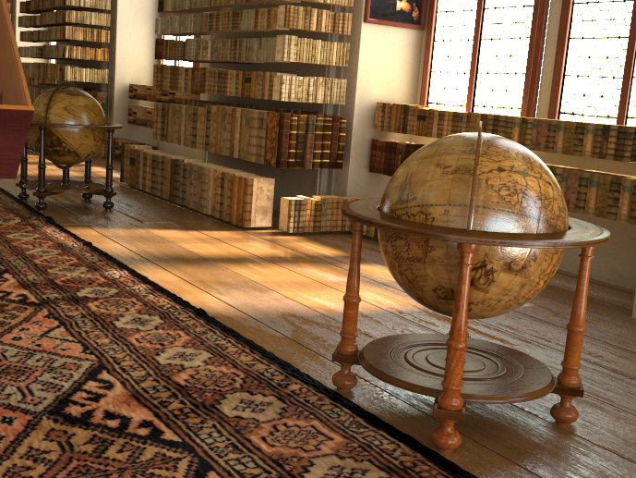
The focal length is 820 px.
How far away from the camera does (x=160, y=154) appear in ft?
35.9

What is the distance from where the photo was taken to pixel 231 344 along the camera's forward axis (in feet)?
15.8

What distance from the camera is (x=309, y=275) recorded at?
6.95 metres

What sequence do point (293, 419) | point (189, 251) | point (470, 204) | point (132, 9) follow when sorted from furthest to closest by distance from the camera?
point (132, 9) → point (189, 251) → point (293, 419) → point (470, 204)

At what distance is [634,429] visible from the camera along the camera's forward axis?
4.12m

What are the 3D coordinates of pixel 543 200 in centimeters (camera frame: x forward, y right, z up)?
(369, 100, 17)

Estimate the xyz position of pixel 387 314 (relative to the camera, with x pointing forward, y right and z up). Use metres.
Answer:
(5.89, 0.49, -0.54)

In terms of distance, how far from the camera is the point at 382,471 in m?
3.35

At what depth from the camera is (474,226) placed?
3601mm

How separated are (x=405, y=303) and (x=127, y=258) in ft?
8.07

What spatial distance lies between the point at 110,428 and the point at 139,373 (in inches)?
27.8

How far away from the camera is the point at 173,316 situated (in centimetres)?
529

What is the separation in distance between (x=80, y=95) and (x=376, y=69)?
338 cm

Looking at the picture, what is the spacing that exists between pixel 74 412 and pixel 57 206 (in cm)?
625

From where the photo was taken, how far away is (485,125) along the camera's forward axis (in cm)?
797

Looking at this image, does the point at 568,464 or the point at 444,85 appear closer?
the point at 568,464

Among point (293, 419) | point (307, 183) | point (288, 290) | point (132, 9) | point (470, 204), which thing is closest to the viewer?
point (470, 204)

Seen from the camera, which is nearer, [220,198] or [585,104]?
[585,104]

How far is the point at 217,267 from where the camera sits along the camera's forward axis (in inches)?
274

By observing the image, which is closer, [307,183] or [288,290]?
[288,290]

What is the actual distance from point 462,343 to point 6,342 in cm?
256

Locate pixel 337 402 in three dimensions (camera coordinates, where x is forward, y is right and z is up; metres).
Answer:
(4.06, 0.10, -0.81)

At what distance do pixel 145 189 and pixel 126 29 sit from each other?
18.8ft
